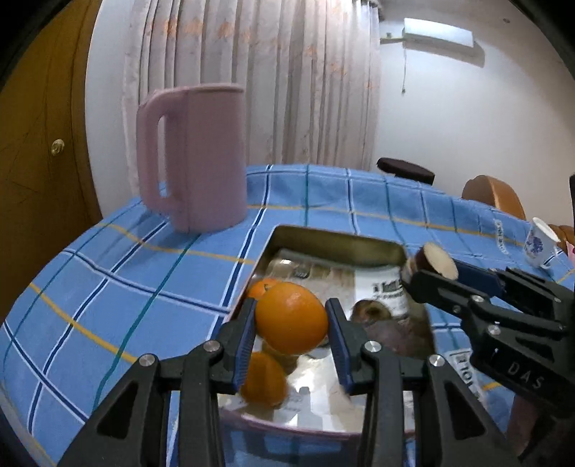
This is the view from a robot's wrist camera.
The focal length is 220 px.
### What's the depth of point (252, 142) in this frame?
Roughly 43.9 inches.

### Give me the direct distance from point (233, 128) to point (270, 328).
Roughly 10.4 inches.

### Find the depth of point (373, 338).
Roughly 5.0 inches.

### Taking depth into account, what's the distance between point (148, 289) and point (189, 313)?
Roughly 2.4 inches.

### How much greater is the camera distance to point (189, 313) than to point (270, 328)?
Roughly 3.4 inches.

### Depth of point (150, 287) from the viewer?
Roughly 8.0 inches.

